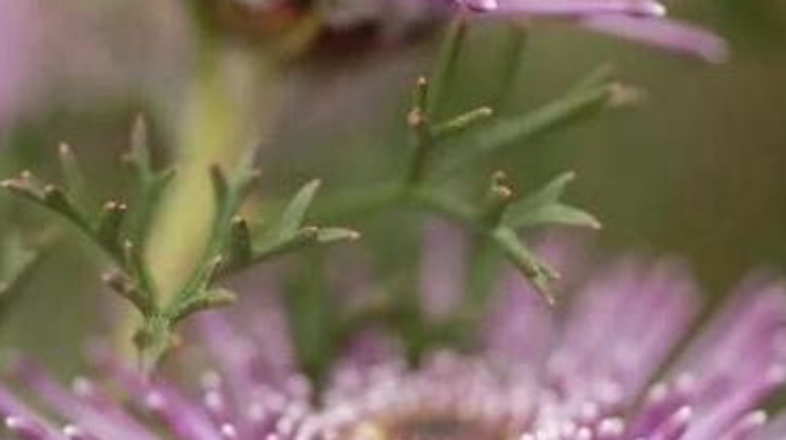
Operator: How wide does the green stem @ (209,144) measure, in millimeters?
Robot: 4 millimeters.
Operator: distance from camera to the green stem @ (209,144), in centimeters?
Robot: 19.5 centimeters.
